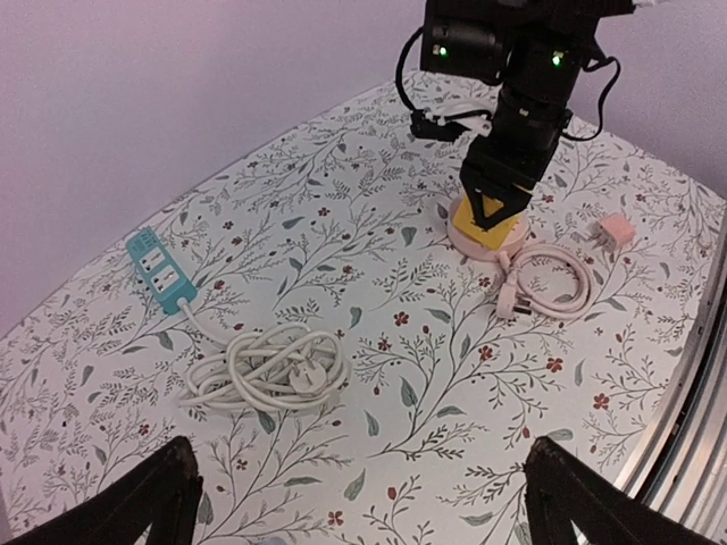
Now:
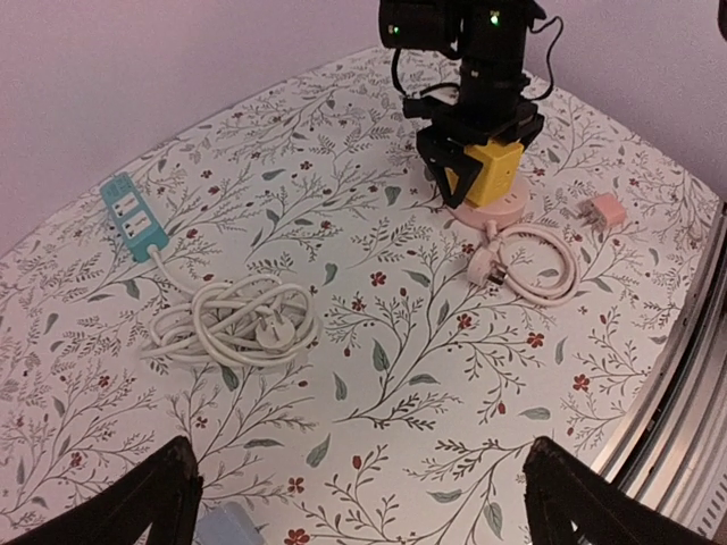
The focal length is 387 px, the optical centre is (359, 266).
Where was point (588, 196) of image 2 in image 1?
[597, 218]
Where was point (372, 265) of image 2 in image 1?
[394, 305]
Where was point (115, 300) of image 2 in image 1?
[149, 351]
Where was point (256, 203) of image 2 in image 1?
[278, 252]
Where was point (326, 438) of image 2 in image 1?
[362, 473]
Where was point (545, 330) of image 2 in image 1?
[563, 355]
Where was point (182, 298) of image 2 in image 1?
[214, 347]
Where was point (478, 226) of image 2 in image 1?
[490, 259]
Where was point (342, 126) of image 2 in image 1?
[355, 170]
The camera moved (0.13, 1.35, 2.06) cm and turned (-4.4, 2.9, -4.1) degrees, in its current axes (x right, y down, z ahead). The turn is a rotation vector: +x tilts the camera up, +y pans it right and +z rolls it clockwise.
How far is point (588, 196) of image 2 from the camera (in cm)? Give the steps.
Match in image 1: (597, 218)
Lens distortion: too large to triangulate
Depth by eye ≈ 45.0 cm
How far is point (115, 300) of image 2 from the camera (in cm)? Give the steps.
Match in image 1: (149, 351)
Lens distortion: too large to triangulate
Depth by eye ≈ 38.9 cm
